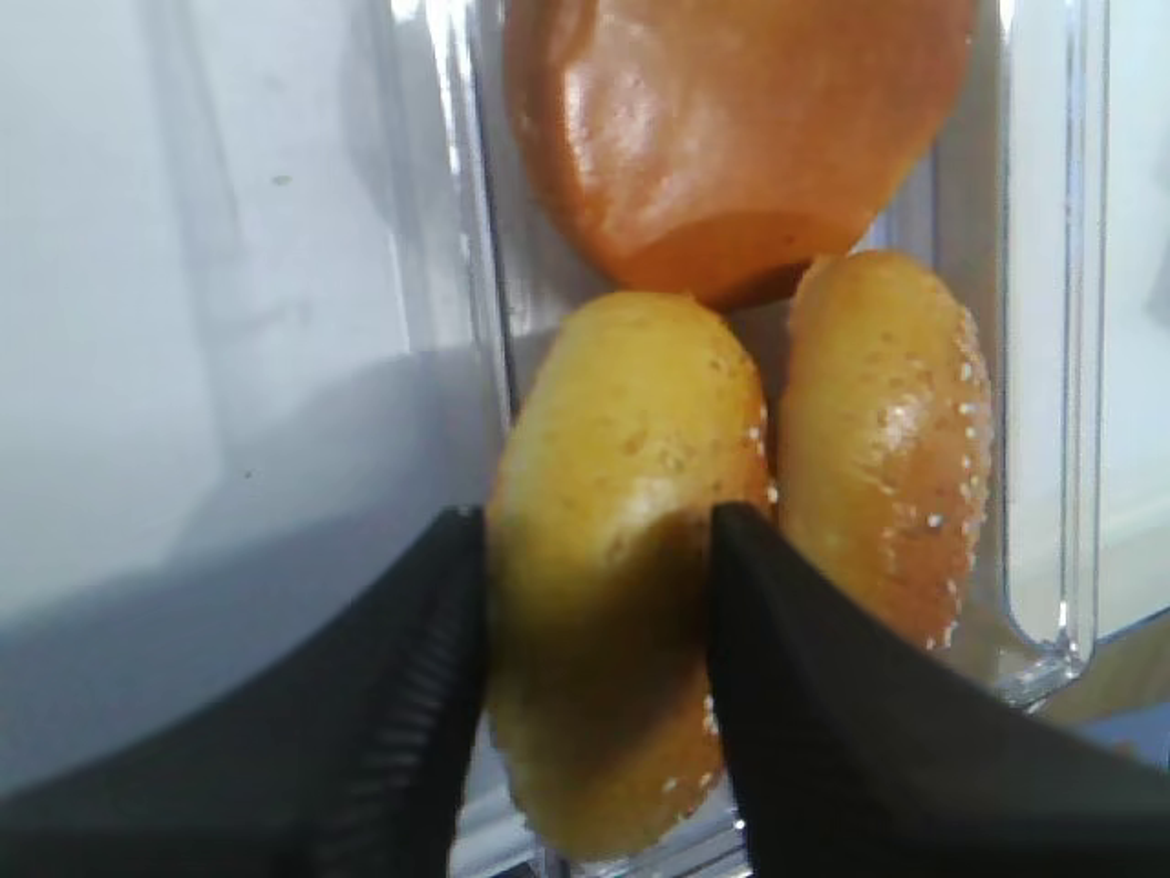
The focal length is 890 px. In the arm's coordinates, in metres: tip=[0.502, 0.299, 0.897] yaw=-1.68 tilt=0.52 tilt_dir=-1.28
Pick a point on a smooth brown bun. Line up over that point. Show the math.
Smooth brown bun: pixel (713, 145)
Spot straight below the gripper: (594, 603)
Error right in the image ≈ 0.044 m
Error up in the image ≈ 0.064 m
Image right, in the arm's axes = (cos(yaw), sin(yaw)) = (cos(-1.68), sin(-1.68)) = (-0.109, -0.994)
Image up, in the arm's axes = (-sin(yaw), cos(yaw)) = (0.994, -0.109)
Move = error right * image right + error up * image up = 0.044 * (-0.109, -0.994) + 0.064 * (0.994, -0.109) = (0.059, -0.051) m
New position = tip + move = (0.502, 0.299) + (0.059, -0.051) = (0.561, 0.248) m
Length of the move = sqrt(0.059^2 + (-0.051)^2) = 0.078 m
Lined up before moving (within 0.02 m)? 0.078 >= 0.02, so no
